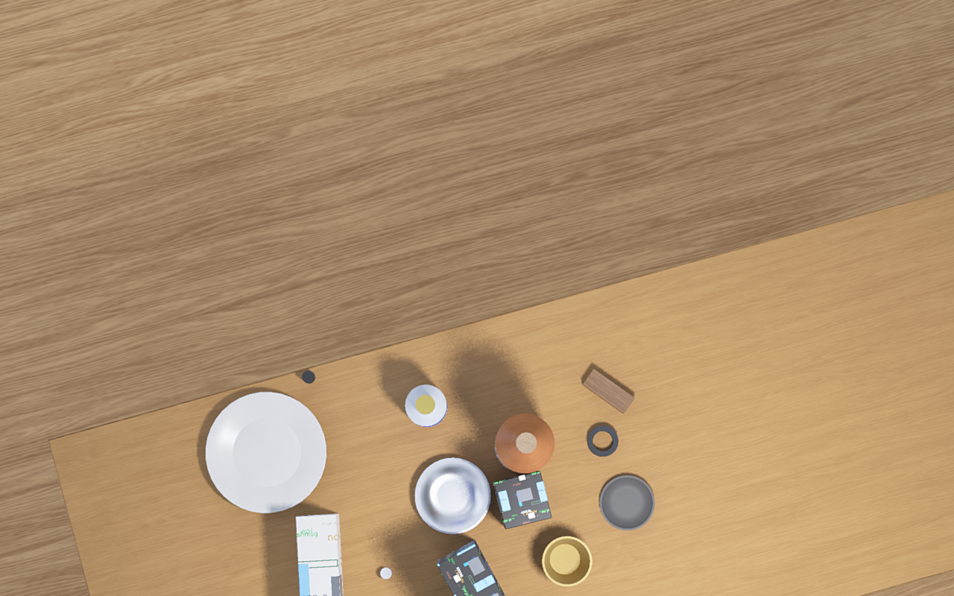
How much farther than the block located at <608, 391> is the point at <509, 272> from the camera? Give it in metres. Answer in a sentence.
Answer:
Depth-wise, the point at <509, 272> exceeds the block located at <608, 391> by 0.99 m.
If I'm looking through this camera, how far away is the bowl located at <627, 503>? Give it in metres. Answer in a sentence.
Answer:
Along the camera's viewing axis, the bowl located at <627, 503> is 3.84 m out.
What's the additional depth of the point at <352, 192> compared with the cup located at <567, 561>? Give it in metres. Answer in a sentence.
Answer:
Relative to the camera, the point at <352, 192> is deeper than the cup located at <567, 561> by 1.00 m.
Find the real distance, not the image one, between the cup located at <567, 561> and the block located at <608, 391>. Give it in metres. Answer in a sentence.
Answer:
The real-world distance between the cup located at <567, 561> and the block located at <608, 391> is approximately 0.27 m.
Under 7 m from the camera, the point at <577, 550>?
Answer:
Yes.
how far the point at <352, 192> from the bowl located at <627, 503>
Give it in metres. Answer in a sentence.
Answer:
The 3D distance between the point at <352, 192> and the bowl located at <627, 503> comes to 1.22 m.
